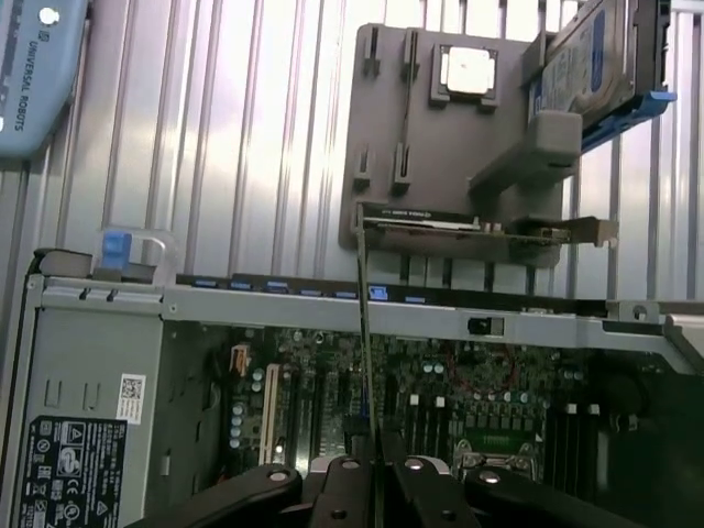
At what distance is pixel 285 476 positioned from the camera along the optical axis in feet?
0.327

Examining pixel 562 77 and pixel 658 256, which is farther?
pixel 658 256

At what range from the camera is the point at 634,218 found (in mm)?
415

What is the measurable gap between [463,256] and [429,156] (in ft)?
0.323

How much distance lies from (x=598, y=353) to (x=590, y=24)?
268 mm

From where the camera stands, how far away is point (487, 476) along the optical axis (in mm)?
100

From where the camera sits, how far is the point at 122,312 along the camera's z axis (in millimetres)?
228

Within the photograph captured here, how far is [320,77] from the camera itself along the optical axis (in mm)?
411

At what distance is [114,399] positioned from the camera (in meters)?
0.226

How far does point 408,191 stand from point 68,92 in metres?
0.316

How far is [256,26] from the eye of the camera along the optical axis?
1.352ft

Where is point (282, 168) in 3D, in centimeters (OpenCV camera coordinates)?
(-6.4, -9.3, 40.2)

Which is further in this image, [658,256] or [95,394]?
[658,256]

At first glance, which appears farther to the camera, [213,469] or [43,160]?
[43,160]

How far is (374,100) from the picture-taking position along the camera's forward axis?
0.407 metres

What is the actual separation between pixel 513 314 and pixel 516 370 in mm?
172

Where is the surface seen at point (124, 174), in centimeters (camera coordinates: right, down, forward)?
(-20.9, -8.7, 39.7)

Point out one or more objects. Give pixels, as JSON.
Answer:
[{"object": "ram", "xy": [366, 330]}]
